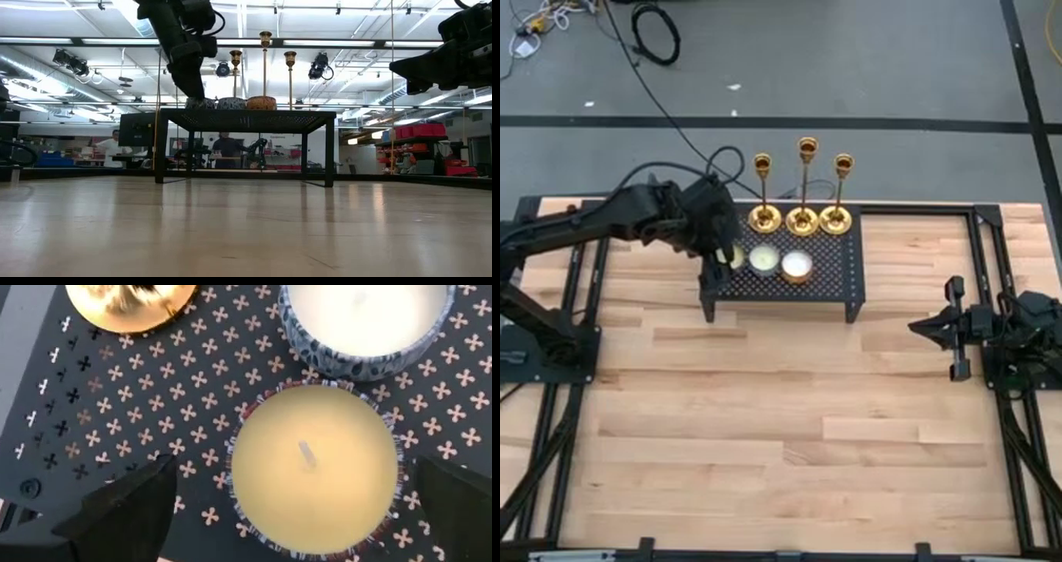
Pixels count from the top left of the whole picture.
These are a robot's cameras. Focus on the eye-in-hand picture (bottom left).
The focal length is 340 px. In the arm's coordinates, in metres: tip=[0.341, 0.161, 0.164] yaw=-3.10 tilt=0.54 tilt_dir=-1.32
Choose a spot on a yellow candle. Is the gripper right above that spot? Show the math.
Yellow candle: at (314, 468)
Where the gripper would land: (301, 473)
Gap right in the picture ≈ 0.004 m
Gap up in the picture ≈ 0.002 m
Picture right, in the arm's axes = (cos(yaw), sin(yaw)) = (cos(-3.10), sin(-3.10)) = (-0.999, -0.042)
Picture up, in the arm's axes = (-sin(yaw), cos(yaw)) = (0.042, -0.999)
Move = gap right × picture right + gap up × picture up = 0.004 × (-0.999, -0.042) + 0.002 × (0.042, -0.999) = (-0.004, -0.002) m
New position = tip + move = (0.341, 0.161) + (-0.004, -0.002) = (0.337, 0.159) m
Distance to move = √((-0.004)² + (-0.002)²) = 0.004 m
Lined up (within 0.02 m)? 0.004 < 0.02, so yes
